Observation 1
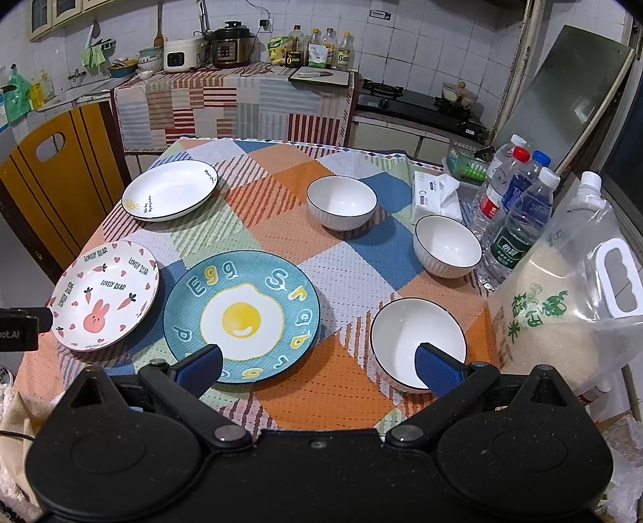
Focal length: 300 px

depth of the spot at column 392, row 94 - 1341 mm
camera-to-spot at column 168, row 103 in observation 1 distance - 1275 mm
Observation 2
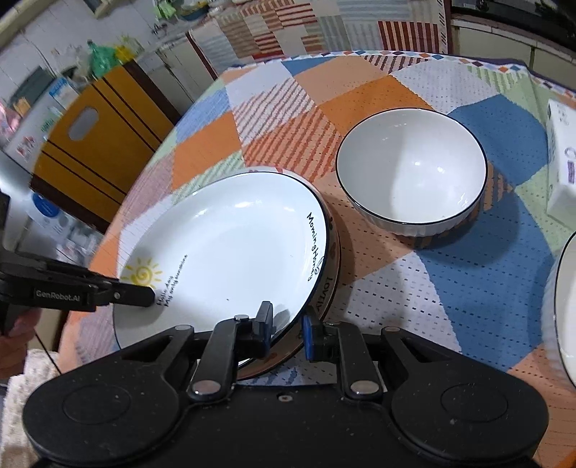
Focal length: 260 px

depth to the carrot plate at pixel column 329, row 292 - 157 mm
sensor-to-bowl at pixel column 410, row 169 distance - 222 mm
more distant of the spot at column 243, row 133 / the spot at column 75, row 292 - The spot at column 243, row 133
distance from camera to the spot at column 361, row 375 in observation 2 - 61 mm
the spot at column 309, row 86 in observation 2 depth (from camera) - 367 mm
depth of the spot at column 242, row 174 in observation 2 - 223 mm
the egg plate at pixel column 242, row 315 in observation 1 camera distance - 390 mm
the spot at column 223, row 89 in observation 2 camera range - 482 mm
